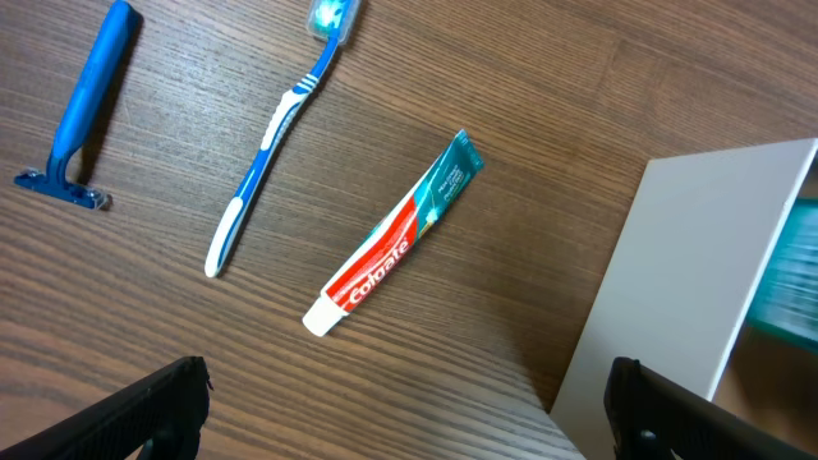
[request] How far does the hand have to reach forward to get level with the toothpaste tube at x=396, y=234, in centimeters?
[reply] To be level with the toothpaste tube at x=396, y=234, the gripper must still advance 13.9 cm.
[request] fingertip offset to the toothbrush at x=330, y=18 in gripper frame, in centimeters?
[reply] The displacement from the fingertips to the toothbrush at x=330, y=18 in the end-effector frame is 4.4 cm left, 7.8 cm up and 18.7 cm forward.
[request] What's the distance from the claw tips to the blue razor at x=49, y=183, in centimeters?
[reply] The blue razor at x=49, y=183 sits 23.2 cm from the gripper's fingertips.
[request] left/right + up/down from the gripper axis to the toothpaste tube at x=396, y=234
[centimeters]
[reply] The alignment correction needed for the toothpaste tube at x=396, y=234 in the end effector's frame is 0.7 cm left and 3.3 cm down.
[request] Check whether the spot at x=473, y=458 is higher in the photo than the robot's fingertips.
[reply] No.
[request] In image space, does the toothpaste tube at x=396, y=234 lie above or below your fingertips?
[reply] The toothpaste tube at x=396, y=234 appears above the fingertips in the image.
